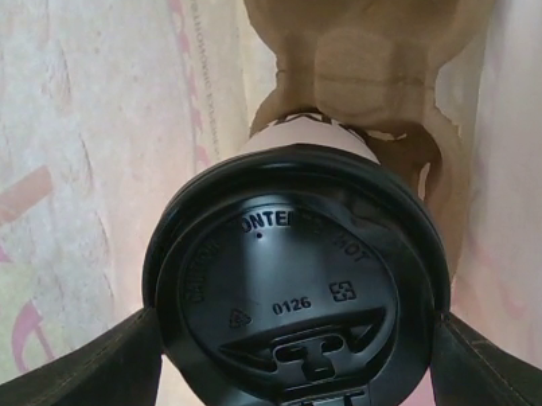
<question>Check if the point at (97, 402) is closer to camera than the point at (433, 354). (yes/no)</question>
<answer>Yes</answer>
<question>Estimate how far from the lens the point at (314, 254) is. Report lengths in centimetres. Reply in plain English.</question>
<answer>It's roughly 13.5 cm from the lens.</answer>
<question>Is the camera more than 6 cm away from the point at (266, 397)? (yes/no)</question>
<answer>Yes</answer>
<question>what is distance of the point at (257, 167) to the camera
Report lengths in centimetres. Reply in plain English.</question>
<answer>13.4 cm, roughly.</answer>
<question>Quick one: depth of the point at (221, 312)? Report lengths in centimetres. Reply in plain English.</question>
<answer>Around 14.3 cm.</answer>
